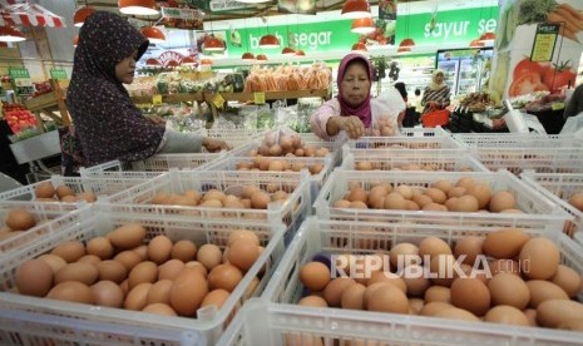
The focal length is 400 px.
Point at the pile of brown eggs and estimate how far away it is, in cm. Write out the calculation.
Pixel: (141, 271)
Opposite edges: (15, 276), (251, 266)
Size in the image = √((251 − 15)² + (276 − 266)²) = 236 px
True size ≈ 45.2 cm
Depth = focal length × true size ÷ size in the image = 400 × 45.2 ÷ 236 = 76.6 cm
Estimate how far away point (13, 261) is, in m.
0.776
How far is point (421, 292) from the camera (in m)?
0.736
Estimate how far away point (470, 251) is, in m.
0.769
